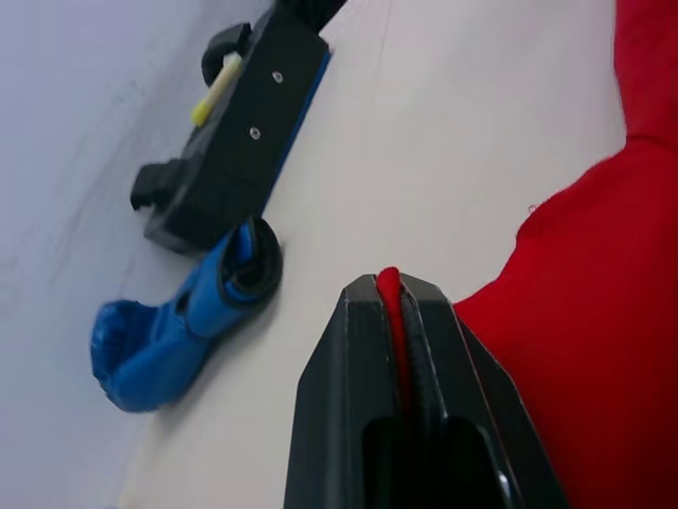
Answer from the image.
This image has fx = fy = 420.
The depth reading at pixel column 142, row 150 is 0.553 m.
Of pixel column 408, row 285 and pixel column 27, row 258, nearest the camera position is pixel column 408, row 285.
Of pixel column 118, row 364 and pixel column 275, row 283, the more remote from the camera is pixel column 118, row 364.
